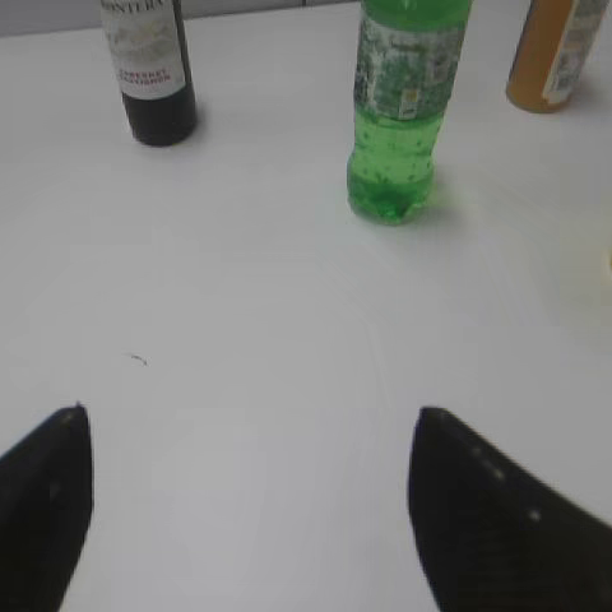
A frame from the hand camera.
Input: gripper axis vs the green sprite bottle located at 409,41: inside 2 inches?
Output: No.
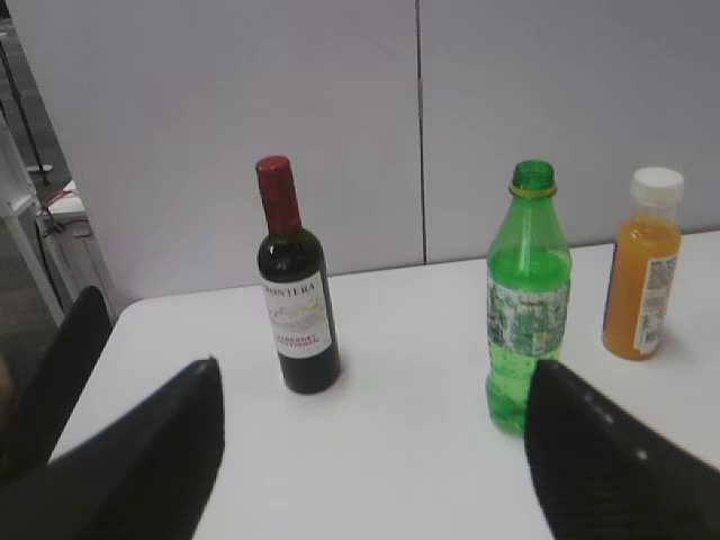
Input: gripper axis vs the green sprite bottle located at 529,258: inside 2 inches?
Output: No.
